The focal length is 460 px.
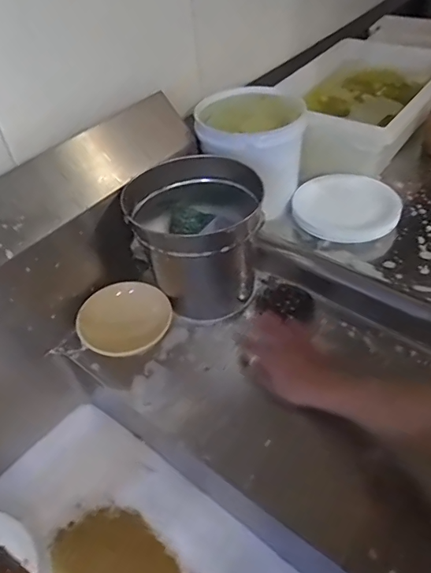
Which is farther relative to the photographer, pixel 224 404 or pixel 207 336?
pixel 207 336

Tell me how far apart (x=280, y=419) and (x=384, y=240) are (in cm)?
37.1

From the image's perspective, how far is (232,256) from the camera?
71.9 centimetres

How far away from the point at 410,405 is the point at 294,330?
0.708 ft

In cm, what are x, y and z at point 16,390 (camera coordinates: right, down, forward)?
(-33.0, 17.3, 77.0)

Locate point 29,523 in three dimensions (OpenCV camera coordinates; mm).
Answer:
(-283, 361, 706)

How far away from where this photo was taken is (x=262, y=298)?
2.489 feet

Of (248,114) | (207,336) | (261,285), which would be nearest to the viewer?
(207,336)

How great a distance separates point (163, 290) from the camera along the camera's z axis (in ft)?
2.408

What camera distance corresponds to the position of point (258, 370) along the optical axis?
67.7cm

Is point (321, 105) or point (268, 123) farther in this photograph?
point (321, 105)

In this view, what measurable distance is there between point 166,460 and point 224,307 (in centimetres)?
26.8

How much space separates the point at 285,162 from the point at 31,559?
74.2cm

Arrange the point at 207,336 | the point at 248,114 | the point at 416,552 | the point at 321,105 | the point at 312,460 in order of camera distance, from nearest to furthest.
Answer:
the point at 416,552 → the point at 312,460 → the point at 207,336 → the point at 248,114 → the point at 321,105

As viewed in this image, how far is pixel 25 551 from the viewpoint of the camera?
0.683m

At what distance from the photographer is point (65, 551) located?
0.635 metres

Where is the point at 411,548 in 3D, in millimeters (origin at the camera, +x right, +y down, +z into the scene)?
(216, 289, 500)

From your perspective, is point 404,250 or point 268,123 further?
point 268,123

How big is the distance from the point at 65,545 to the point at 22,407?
240mm

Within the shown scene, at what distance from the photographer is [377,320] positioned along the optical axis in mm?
713

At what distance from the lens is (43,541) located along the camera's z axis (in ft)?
2.284

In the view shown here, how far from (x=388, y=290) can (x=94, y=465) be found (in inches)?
21.80

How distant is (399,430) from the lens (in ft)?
1.654
